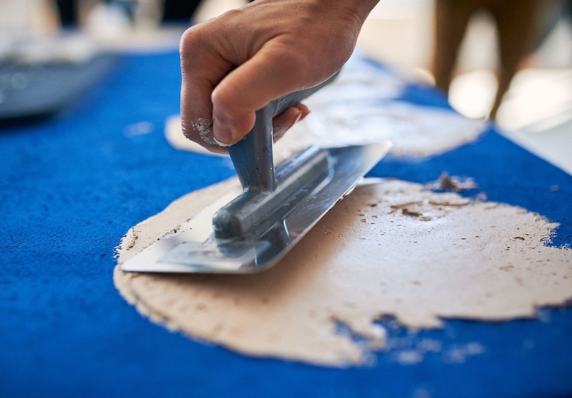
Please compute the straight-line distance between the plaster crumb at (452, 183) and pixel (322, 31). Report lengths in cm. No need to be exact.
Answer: 18cm
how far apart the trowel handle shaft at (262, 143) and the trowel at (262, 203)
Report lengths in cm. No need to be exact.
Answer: 4cm
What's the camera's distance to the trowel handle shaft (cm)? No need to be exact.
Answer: 50cm
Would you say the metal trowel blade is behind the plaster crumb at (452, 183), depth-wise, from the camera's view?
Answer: no
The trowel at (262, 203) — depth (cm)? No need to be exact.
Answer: 50cm
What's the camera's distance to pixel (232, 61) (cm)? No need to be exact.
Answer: 49cm
